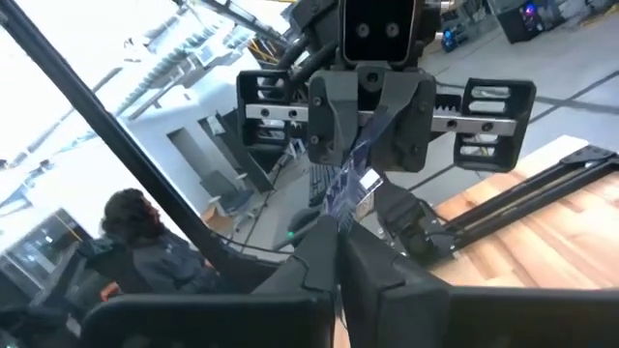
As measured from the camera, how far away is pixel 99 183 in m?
3.952

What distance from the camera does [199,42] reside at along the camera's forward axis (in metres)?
4.444

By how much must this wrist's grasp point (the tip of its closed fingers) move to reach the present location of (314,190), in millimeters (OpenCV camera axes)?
(21, 36, 1040)

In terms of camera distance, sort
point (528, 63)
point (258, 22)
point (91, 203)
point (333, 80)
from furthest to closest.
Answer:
point (258, 22) > point (91, 203) > point (528, 63) > point (333, 80)

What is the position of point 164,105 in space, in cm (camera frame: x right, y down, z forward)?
(-205.9, -102.5, 455.1)

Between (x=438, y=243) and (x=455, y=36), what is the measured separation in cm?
592.9

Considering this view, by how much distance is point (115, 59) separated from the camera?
3928 millimetres

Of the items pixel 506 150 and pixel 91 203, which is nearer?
pixel 506 150

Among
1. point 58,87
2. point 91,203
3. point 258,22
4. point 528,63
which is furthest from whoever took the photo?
point 258,22

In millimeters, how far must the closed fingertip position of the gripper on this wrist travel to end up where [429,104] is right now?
110

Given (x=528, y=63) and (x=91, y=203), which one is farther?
(x=91, y=203)

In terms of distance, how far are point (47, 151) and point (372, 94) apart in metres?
4.647

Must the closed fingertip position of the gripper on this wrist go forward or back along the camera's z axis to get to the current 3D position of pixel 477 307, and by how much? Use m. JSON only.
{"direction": "back", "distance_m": 0.074}

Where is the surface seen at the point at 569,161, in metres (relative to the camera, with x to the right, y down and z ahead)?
(0.514, -0.028, 0.605)

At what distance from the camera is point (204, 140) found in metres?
4.728

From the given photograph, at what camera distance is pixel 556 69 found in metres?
3.086

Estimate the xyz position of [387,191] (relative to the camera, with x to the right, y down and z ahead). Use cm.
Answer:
(16.5, 3.2, 63.7)

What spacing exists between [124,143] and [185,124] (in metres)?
4.365

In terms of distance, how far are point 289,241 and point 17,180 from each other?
13.498 feet

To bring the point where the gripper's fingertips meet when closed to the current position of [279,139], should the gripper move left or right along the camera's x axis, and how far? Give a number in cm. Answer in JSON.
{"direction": "left", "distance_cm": 3.1}

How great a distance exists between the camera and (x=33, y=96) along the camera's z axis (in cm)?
318.1

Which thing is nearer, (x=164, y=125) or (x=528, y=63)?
(x=528, y=63)

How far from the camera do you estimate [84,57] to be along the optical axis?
3.637 meters

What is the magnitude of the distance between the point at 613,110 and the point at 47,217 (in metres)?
5.407

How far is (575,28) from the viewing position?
11.947 ft

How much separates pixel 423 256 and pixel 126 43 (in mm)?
4510

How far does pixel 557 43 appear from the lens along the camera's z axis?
3.618 meters
